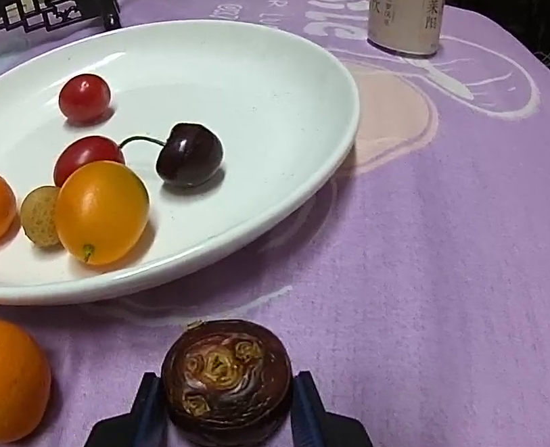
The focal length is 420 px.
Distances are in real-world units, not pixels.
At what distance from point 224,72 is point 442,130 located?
14.4 centimetres

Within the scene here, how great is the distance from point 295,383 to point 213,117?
169 mm

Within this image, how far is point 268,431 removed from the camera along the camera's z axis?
10.6cm

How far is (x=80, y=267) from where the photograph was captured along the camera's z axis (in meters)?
0.151

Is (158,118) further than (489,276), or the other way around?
(158,118)

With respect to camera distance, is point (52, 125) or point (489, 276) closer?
point (489, 276)

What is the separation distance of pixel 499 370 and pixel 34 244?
0.193m

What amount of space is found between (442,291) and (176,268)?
98 millimetres

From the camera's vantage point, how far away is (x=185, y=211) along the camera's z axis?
176 mm

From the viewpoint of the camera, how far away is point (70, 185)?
0.139 m

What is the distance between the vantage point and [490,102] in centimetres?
26.2

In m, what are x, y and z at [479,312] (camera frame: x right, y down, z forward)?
(0.078, 0.031, 0.141)

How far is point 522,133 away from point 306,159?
0.159 m

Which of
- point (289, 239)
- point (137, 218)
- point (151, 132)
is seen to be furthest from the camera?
point (151, 132)

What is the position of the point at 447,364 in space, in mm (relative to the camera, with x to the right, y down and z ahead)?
(59, 46, 126)

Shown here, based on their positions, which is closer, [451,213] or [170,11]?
[451,213]

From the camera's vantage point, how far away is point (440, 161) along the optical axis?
0.681ft

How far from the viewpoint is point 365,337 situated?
137mm

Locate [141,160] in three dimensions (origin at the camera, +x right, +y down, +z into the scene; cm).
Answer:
(-6.8, -3.4, 20.6)

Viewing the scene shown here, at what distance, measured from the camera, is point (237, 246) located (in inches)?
5.05

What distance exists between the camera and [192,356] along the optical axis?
0.108 meters

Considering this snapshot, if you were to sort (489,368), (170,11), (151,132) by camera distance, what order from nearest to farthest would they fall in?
(489,368) < (151,132) < (170,11)

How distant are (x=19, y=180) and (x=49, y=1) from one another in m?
0.303
